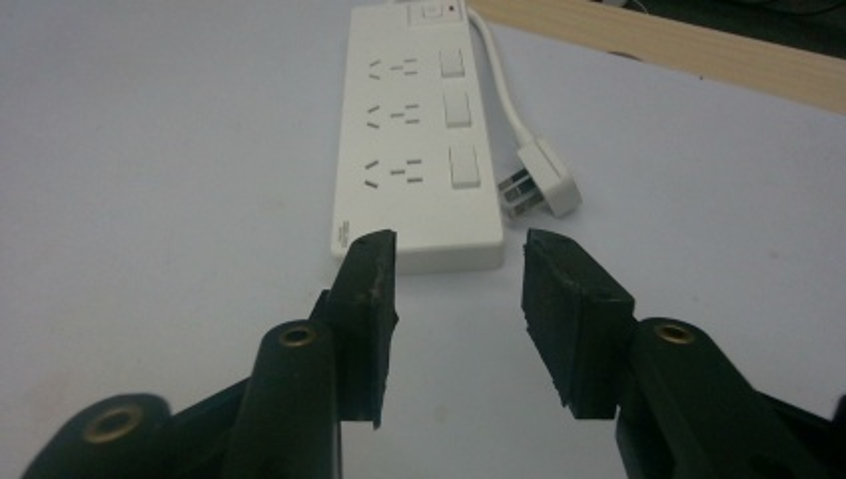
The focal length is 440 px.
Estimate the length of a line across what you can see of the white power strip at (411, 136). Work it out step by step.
Physical size ~ 8.4 cm
Opposite edges: (342, 136), (487, 136)
Apparent size = 487 - 342 = 145 px
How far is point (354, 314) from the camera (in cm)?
7.4
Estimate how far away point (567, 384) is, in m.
0.078
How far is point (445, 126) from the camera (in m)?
0.250
